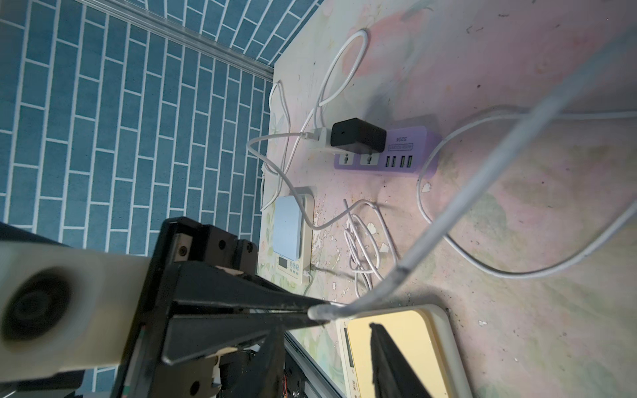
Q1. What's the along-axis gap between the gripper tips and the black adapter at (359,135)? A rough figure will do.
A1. 0.20 metres

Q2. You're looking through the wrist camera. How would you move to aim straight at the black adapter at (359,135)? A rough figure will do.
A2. 0.04 metres to the right, 0.04 metres up

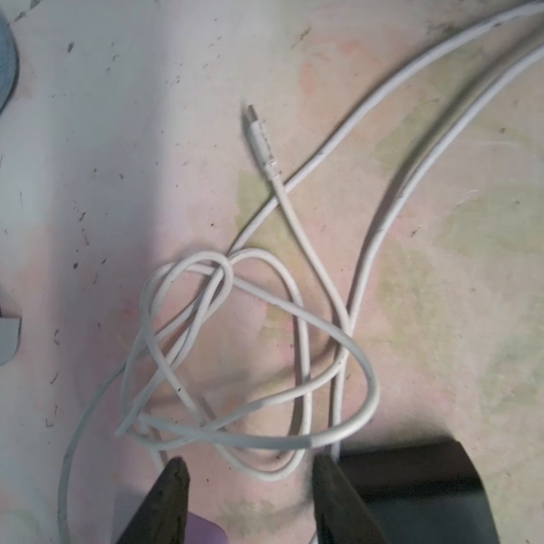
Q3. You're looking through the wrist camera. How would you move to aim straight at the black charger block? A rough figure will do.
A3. 0.06 metres to the right, 0.03 metres down

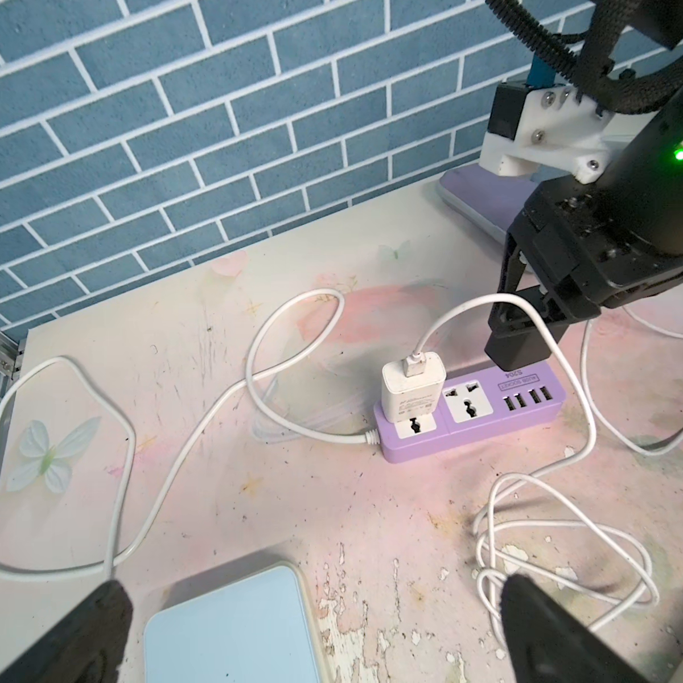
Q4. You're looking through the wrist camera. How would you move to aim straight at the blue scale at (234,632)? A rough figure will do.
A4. 0.06 metres to the left, 0.20 metres down

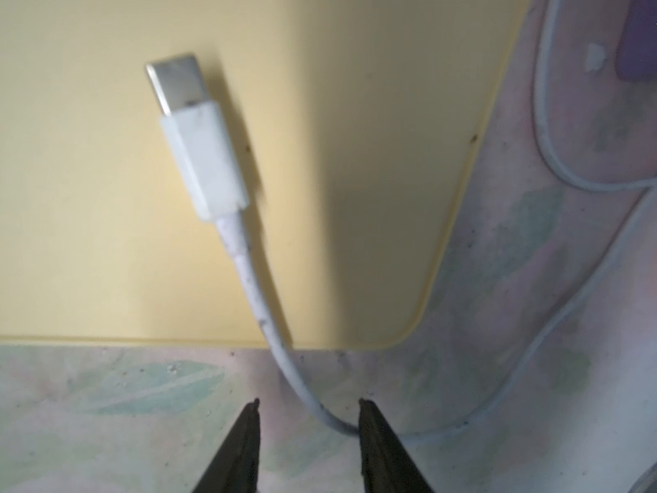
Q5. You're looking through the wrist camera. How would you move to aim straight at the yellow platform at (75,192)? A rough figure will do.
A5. 0.05 metres to the left, 0.07 metres up

